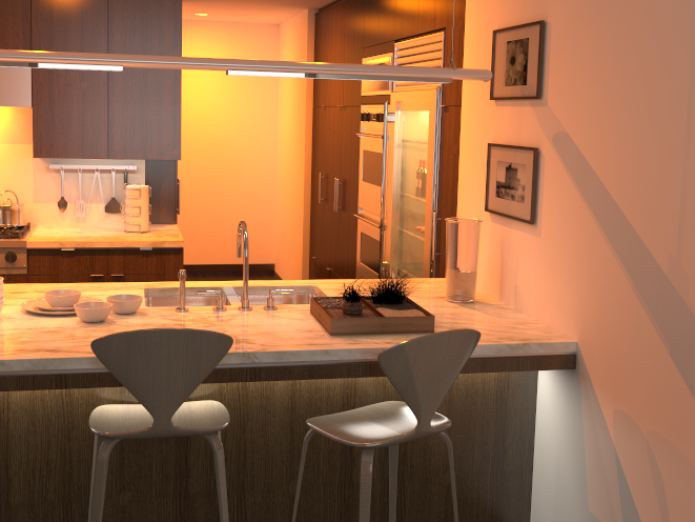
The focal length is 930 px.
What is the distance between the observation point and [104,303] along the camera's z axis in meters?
3.48

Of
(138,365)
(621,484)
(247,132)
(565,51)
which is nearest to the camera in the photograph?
(138,365)

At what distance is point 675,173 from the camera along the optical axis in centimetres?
271

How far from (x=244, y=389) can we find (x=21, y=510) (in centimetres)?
87

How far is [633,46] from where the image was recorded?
2.92 meters

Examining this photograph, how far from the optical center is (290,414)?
3.44m

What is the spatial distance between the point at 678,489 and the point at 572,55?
5.02ft

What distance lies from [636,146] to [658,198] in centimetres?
21

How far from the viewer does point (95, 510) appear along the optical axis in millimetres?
2952

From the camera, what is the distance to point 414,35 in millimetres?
5284

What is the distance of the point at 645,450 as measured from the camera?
9.53 ft

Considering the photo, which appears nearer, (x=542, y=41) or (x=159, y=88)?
(x=542, y=41)

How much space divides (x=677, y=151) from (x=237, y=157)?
7.38m

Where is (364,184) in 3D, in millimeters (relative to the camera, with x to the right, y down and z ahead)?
(116, -525, 6391)

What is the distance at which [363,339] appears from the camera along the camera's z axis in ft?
10.7

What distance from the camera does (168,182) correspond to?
20.6ft

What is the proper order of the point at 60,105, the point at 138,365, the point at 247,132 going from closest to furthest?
1. the point at 138,365
2. the point at 60,105
3. the point at 247,132

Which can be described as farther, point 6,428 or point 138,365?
point 6,428

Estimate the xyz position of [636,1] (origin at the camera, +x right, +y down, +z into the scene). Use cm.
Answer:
(91, -81, 290)

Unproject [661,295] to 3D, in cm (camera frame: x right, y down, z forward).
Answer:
(94, 10, 280)

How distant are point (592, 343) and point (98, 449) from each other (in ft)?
5.71

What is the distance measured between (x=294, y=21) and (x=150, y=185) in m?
3.13
